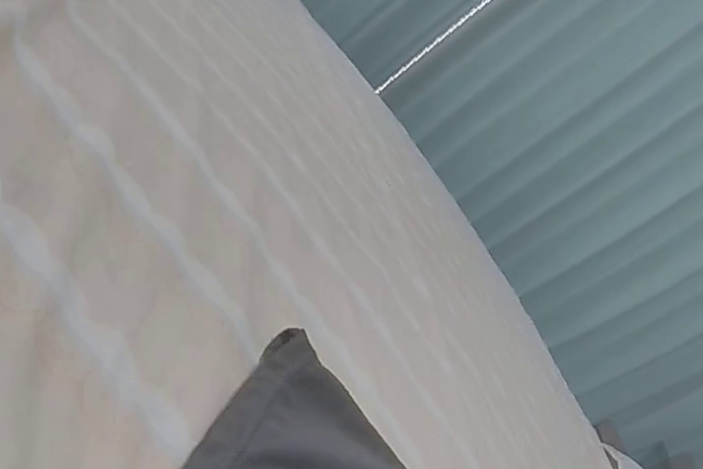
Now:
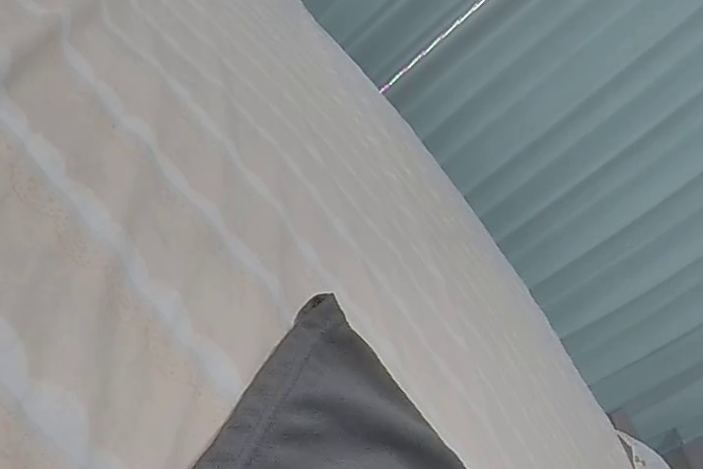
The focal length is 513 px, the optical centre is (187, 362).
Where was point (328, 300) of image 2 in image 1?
[298, 337]
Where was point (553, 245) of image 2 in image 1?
[547, 252]
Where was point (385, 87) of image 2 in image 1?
[380, 87]
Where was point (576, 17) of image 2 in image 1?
[579, 23]
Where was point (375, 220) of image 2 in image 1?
[360, 234]
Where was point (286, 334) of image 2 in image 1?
[248, 376]
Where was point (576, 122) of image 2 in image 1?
[574, 131]
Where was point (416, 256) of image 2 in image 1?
[403, 272]
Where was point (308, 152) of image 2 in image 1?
[291, 160]
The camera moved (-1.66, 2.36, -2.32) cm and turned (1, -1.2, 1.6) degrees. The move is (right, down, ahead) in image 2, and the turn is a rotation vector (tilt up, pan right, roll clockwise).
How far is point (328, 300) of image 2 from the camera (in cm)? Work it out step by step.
Match in image 1: (298, 337)
Lens distortion: small
With the camera's turn undone = (298, 337) rotated by (-1, 1.2, -1.6) degrees = (309, 343)
Disparity in y = 343 - 300 = 43 px
Pixels from centre = 343 - 362 = -19 px
Depth = (focal length × move down - pixels from centre × move ahead) / disparity = (513 × 2.36 - (-19) × (-2.32)) / 43 = (1210.68 - 44.08) / 43 = 1166.6 / 43 = 27.1 cm
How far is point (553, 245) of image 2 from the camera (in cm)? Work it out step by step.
Match in image 1: (547, 252)
Lens distortion: too large to triangulate
Estimated depth ≈ 132.4 cm
